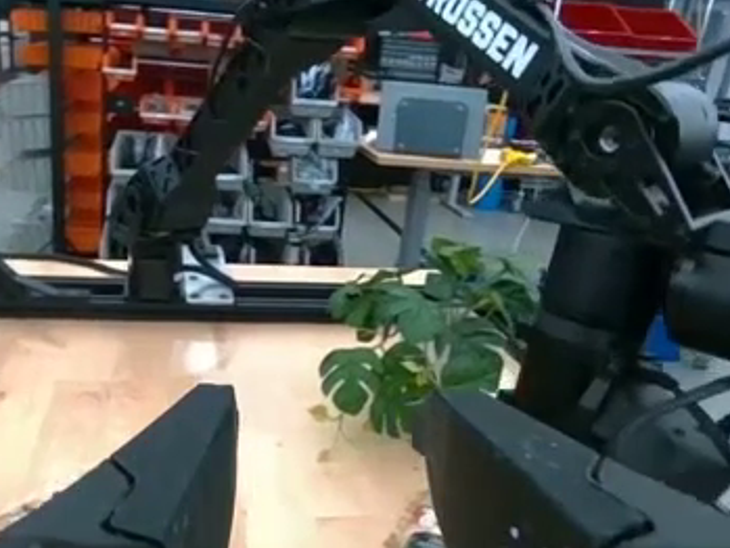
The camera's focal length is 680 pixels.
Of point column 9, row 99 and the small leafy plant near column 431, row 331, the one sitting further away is point column 9, row 99.
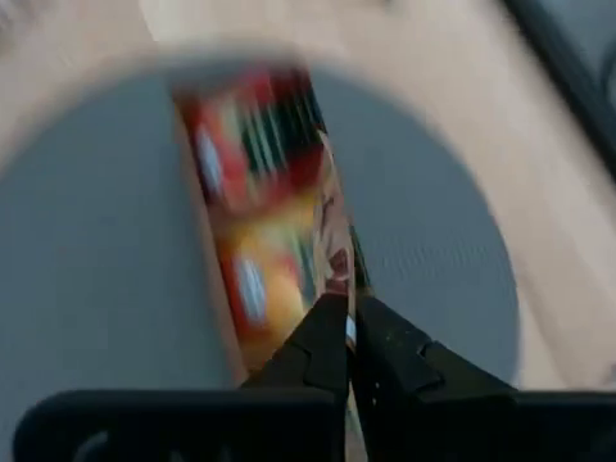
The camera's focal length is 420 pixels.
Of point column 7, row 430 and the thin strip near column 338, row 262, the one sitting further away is point column 7, row 430.
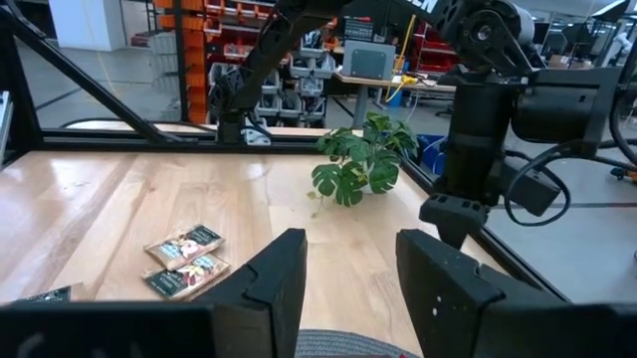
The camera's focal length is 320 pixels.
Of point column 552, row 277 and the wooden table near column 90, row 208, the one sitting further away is point column 552, row 277.
